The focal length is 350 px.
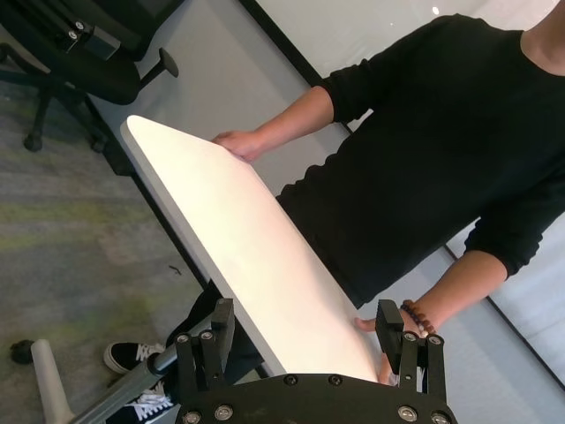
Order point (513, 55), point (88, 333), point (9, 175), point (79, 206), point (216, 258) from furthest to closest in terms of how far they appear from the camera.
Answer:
1. point (79, 206)
2. point (9, 175)
3. point (88, 333)
4. point (513, 55)
5. point (216, 258)

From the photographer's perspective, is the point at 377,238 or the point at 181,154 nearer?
the point at 181,154

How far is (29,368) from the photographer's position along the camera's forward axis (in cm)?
92.5

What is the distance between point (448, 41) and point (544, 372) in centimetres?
116.2

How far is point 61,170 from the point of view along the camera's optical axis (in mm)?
1488

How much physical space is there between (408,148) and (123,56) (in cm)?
150.2

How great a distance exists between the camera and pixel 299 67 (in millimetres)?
1478

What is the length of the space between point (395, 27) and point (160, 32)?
117.2cm

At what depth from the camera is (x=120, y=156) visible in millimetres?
1839

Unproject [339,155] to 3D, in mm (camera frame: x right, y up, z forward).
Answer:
(141, 143, 862)

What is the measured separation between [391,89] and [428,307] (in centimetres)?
49.4

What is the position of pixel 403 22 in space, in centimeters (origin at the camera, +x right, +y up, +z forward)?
(46.2, 72.8, 131.3)

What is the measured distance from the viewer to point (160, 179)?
0.465 m

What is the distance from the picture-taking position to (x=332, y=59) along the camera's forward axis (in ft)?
4.692

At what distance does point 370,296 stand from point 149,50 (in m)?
1.673

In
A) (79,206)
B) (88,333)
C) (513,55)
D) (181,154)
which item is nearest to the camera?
(181,154)

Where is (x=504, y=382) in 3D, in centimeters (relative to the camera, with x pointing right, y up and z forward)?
(79.7, -60.3, 123.6)

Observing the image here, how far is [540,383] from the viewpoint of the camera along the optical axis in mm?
1195

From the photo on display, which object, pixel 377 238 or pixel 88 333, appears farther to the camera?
pixel 88 333

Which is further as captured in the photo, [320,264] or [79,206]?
[79,206]

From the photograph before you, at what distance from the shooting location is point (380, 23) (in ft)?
4.426

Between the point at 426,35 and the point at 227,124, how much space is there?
3.490 feet

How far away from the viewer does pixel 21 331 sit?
0.969 m
